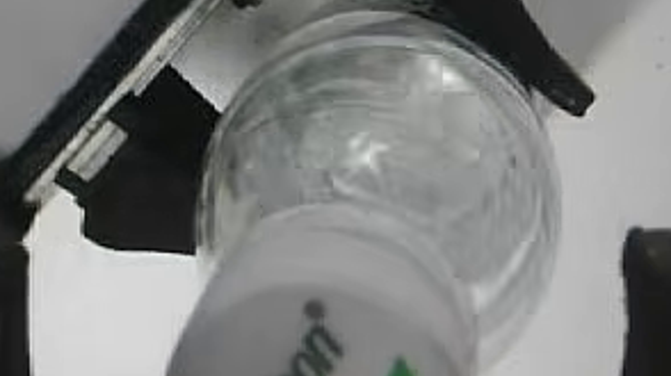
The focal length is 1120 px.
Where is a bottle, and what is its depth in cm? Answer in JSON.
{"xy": [382, 222], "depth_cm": 12.6}
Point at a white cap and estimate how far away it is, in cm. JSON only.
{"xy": [325, 354], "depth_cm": 11.0}
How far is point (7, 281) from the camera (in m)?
0.110
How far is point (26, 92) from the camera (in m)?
0.136
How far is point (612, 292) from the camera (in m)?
0.285
